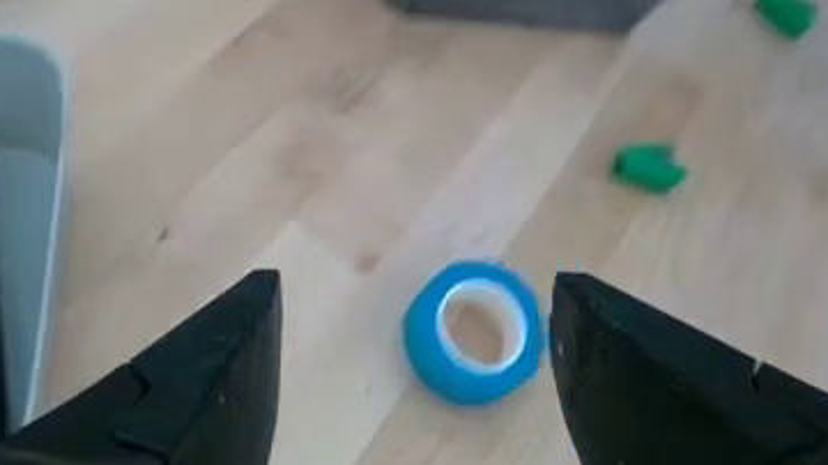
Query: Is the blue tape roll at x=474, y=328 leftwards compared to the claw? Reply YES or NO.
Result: NO
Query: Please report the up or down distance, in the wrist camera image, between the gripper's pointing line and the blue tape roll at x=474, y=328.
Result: 141 millimetres down
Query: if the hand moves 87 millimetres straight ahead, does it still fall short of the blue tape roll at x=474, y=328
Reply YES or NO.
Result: YES
